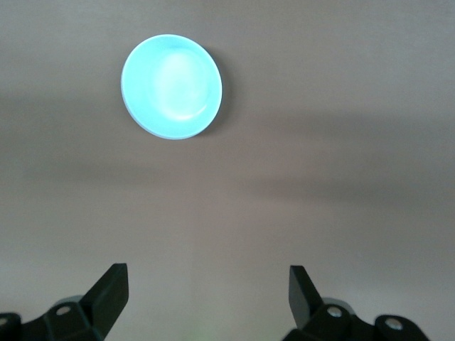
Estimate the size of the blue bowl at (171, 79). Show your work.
Actual size: about 12.3 cm
Opposite edges: (171, 35), (171, 138)
Size in the image = 138 - 35 = 103 px
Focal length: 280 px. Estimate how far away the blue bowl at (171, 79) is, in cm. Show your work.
Distance = focal length * actual size / size in the image = 280 * 12.3 / 103 = 33.4 cm
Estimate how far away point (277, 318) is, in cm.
52.0
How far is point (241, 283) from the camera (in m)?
0.491
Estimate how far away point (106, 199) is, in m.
0.440
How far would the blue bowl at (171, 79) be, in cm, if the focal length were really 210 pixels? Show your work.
Distance = focal length * actual size / size in the image = 210 * 12.3 / 103 = 25.1 cm
